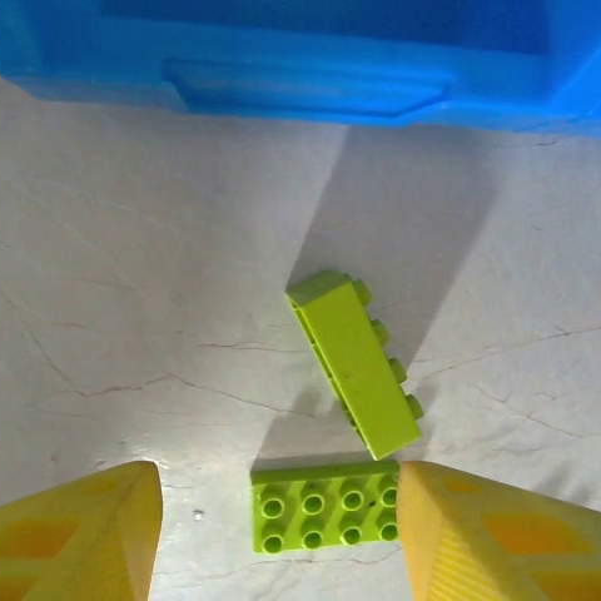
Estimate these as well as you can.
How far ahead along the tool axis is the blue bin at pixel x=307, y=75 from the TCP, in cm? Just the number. 6.9
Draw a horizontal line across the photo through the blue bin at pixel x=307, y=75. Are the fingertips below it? yes
